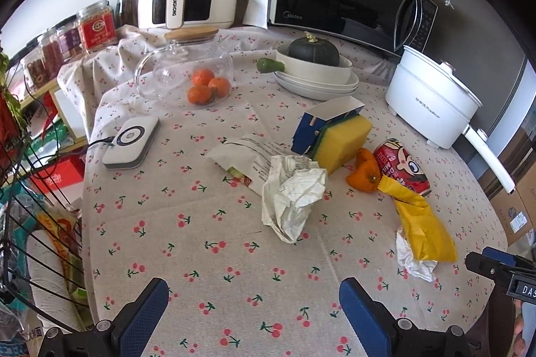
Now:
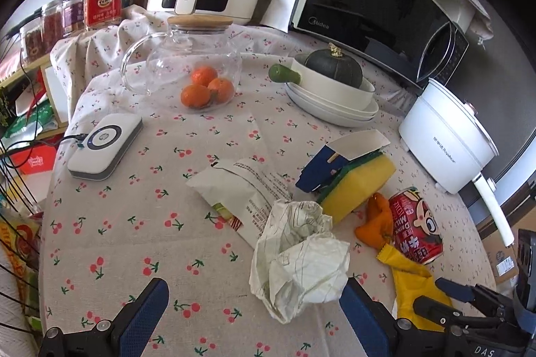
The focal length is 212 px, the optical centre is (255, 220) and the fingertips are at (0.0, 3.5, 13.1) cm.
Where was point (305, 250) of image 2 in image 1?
[294, 177]
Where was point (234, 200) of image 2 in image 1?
[243, 163]
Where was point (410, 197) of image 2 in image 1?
[390, 147]
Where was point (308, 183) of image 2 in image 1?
[300, 146]
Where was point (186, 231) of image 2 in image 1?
[209, 192]
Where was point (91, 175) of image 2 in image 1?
[126, 164]
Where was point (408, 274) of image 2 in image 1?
[406, 204]
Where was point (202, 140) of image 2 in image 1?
[211, 128]
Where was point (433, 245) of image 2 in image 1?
[418, 183]
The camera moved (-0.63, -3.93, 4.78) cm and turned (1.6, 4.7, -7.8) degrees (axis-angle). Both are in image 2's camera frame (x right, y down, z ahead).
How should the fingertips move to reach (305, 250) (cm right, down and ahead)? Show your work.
Match in image 1: (294, 177)
Lens distortion: small
Corrected for the turn = (294, 177) rotated by (-1.6, -4.7, 7.8) degrees = (281, 188)
Shift in y = 188 - 250 = -62 px
Pixels from centre = 188 - 220 = -32 px
Depth = (focal length * move down - pixels from centre * move ahead) / shift = (212 * (-3.93) - (-32) * 4.78) / (-62) = (-833.16 - (-152.96)) / (-62) = -680.2 / (-62) = 11.0 cm
Right of the camera = (x - centre x) * depth / focal length = (305 - 255) * 11.0 / 212 = 2.6 cm
Down from the camera = (y - centre y) * depth / focal length = (250 - 220) * 11.0 / 212 = 1.6 cm
From the fingertips = (right, down, depth) - fingertips = (2.6, 1.6, 11.0) - (0.0, 3.5, 13.1) = (2.6, -1.9, -2.1) cm
Between the fingers? no
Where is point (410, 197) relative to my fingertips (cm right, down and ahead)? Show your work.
Match in image 1: (390, 147)
Lens distortion: significant, but it mostly cancels in the depth
Corrected for the turn = (390, 147) rotated by (-1.6, -4.7, 7.8) degrees = (373, 174)
Shift in x = 373 - 410 = -37 px
Pixels from centre = 373 - 255 = 118 px
Depth = (focal length * move right - pixels from centre * move ahead) / shift = (212 * (-0.63) - 118 * 4.78) / (-37) = (-133.56 - 564.04) / (-37) = -697.6 / (-37) = 18.9 cm
Right of the camera ≈ 17.2 cm
Down from the camera ≈ -2.5 cm
From the fingertips = (right, down, depth) - fingertips = (17.2, -2.5, 18.9) - (0.0, 3.5, 13.1) = (17.2, -6.0, 5.8) cm
Between the fingers? no
